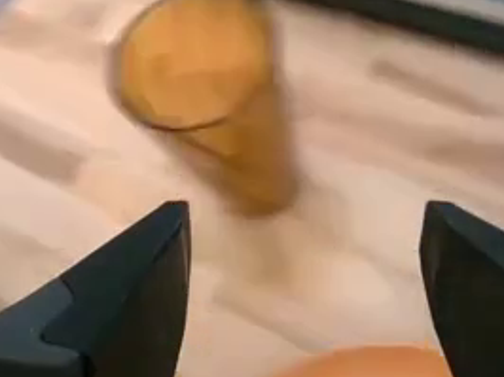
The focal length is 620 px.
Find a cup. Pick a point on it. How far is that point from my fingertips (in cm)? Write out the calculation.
Where the fingertips would meet: at (305, 229), depth ≈ 10.9 cm
Cup: at (203, 82), depth ≈ 35.4 cm
Forward = object depth - fingertip depth = 35.4 - 10.9 = 24.5 cm
Right of the fingertips ≈ -3.5 cm
Down from the fingertips ≈ -4.2 cm
Distance = √(forward² + right² + down²) = √(24.5² + (-3.5)² + (-4.2)²) = 25.1 cm
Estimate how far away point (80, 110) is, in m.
0.53
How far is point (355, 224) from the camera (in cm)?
42.0
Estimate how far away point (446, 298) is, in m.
0.10
